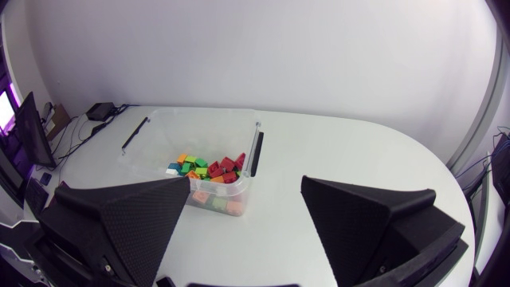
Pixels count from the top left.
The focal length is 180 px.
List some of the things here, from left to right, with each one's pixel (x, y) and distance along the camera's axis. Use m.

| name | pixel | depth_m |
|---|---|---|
| green toy block | [199, 162] | 0.471 |
| green toy block | [201, 171] | 0.447 |
| orange toy block | [201, 197] | 0.340 |
| clear plastic storage box | [211, 135] | 0.431 |
| red toy block | [214, 170] | 0.434 |
| green toy block | [219, 203] | 0.344 |
| red toy block | [226, 163] | 0.434 |
| red toy block | [230, 177] | 0.427 |
| orange toy block | [234, 208] | 0.351 |
| red toy block | [239, 162] | 0.436 |

